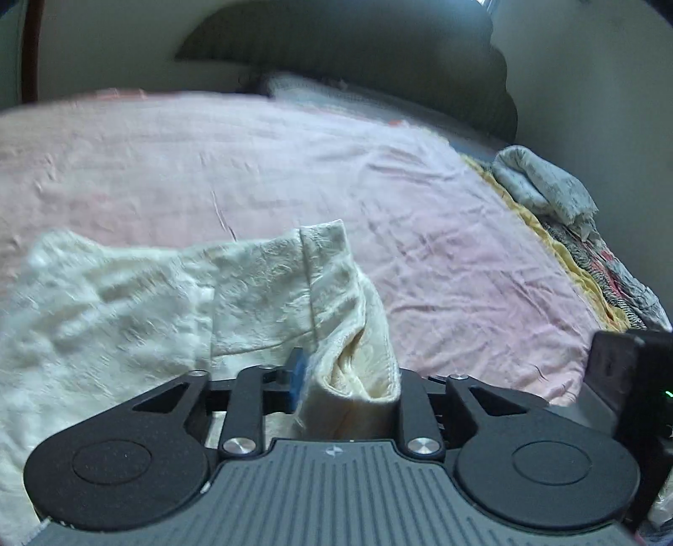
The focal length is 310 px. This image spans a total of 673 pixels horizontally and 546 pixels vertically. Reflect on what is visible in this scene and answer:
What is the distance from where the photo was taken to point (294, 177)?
0.409 metres

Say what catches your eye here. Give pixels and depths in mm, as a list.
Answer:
- dark headboard (337, 55): 1196 mm
- pink bed sheet (295, 168): 428 mm

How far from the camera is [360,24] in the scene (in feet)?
3.623

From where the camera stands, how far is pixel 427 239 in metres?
0.407

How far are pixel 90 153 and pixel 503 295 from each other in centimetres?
60.3

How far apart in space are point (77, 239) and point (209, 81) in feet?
4.525

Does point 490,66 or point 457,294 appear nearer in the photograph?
point 457,294

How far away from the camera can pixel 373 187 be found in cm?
46.0

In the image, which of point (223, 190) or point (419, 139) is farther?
point (419, 139)

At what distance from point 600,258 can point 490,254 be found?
2.768ft

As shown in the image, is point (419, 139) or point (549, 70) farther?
point (549, 70)

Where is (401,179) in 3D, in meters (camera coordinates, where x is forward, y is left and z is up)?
(0.517, -0.116, 0.195)

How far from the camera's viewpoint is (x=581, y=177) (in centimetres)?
148.9

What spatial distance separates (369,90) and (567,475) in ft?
5.616

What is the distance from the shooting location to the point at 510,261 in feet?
1.483

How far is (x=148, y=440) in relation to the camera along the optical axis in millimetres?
58

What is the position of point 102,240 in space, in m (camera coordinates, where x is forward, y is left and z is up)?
(0.237, 0.218, 0.049)

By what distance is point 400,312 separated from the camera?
300 millimetres
